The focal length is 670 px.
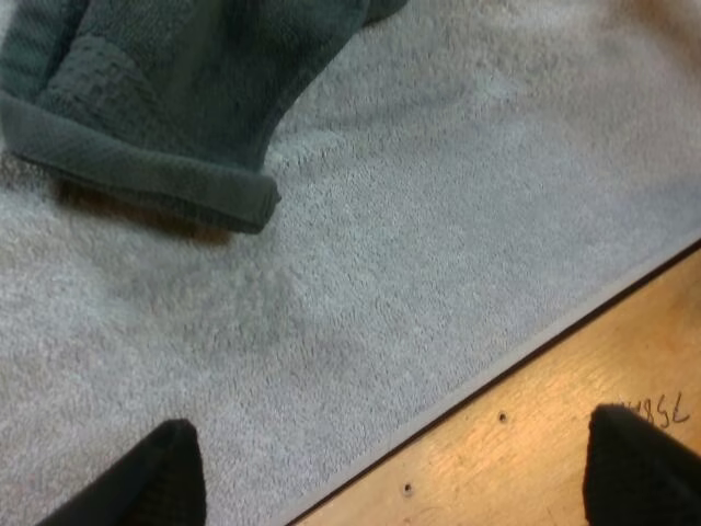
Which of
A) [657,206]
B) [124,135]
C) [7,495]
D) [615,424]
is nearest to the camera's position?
[615,424]

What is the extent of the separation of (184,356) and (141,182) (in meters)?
0.073

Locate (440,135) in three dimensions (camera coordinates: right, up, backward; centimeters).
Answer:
(4.2, 7.8, -37.2)

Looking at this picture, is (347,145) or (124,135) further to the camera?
(347,145)

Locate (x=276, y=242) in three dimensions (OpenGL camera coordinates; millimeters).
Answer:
(-41, 15, -310)

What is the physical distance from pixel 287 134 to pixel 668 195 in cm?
28.0

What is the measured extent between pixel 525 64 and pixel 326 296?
21.0cm

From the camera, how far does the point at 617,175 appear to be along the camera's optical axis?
438 millimetres

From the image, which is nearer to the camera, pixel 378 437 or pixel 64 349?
pixel 64 349

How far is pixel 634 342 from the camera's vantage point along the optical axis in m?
0.411

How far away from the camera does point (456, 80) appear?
387mm

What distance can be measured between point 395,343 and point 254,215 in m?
0.096

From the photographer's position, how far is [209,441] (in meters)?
0.277

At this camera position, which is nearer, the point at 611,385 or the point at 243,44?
the point at 243,44

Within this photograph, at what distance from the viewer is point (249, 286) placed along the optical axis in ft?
0.981

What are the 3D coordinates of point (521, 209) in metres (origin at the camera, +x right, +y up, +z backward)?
(0.092, 0.038, -0.391)

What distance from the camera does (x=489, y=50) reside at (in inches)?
15.93

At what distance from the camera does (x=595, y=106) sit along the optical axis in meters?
0.442

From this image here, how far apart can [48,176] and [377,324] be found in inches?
6.22

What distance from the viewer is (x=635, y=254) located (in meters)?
0.431

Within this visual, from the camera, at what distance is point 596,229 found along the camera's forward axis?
418mm

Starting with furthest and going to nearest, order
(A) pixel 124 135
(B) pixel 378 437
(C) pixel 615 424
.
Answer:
(B) pixel 378 437 > (A) pixel 124 135 > (C) pixel 615 424

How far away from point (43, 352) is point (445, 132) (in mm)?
233
